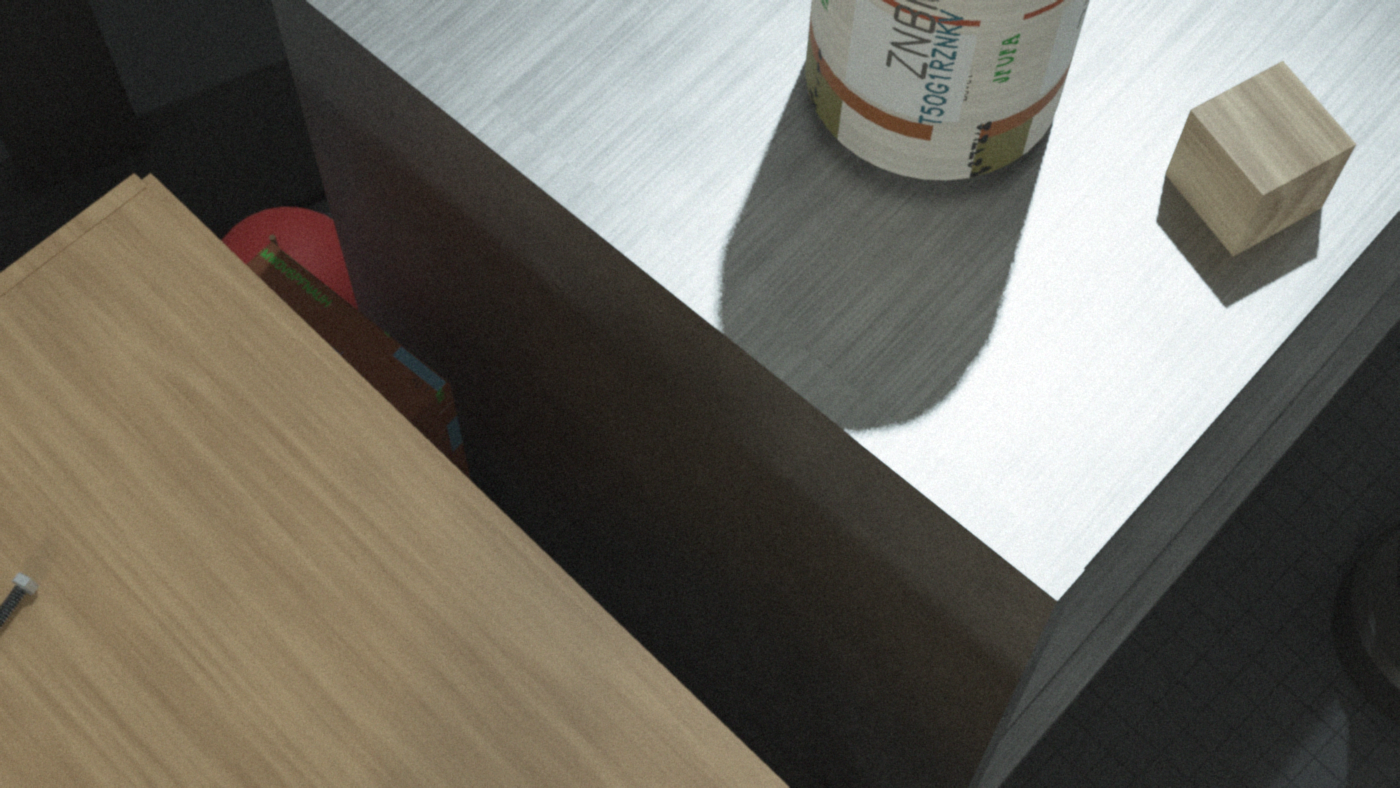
> What distance is the point at (218, 651) from the camera at?
Around 52.8 cm.
> Check which of the block @ (1258, 157) and the point at (86, 48) is farther from the camera.
The point at (86, 48).
> Could you estimate how far the point at (266, 81) is from the camera?
Around 92.8 cm.
> farther from camera: the point at (1183, 161) or the point at (357, 297)?
The point at (357, 297).
> Could you figure out which of the point at (1261, 28) and the point at (1177, 772) is farther away?
The point at (1177, 772).
> Estimate the true distance between the point at (1183, 161) and the point at (266, 81).
Around 49.9 cm.
